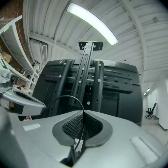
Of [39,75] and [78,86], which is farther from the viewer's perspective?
[39,75]

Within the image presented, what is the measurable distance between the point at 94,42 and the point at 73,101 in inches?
21.98

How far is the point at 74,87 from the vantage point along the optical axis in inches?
11.13

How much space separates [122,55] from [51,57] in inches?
126.30

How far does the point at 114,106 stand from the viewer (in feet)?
0.935

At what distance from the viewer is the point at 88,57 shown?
1.131ft

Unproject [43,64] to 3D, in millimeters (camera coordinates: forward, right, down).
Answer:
(2506, -2504, -1252)

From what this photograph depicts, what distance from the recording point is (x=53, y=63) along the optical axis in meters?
0.561

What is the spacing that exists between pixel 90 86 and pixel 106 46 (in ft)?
5.597

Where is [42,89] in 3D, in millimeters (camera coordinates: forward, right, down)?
(426, -429, 54)

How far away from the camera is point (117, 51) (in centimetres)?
129.5

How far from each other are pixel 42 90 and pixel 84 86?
0.450 m

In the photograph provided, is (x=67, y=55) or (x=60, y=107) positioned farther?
(x=67, y=55)

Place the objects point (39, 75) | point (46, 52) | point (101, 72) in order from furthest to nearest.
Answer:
point (39, 75) > point (46, 52) > point (101, 72)

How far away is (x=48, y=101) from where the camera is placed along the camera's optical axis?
35.9cm

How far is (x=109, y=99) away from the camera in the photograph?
1.010 ft

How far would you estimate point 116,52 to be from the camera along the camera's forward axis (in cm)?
134.5
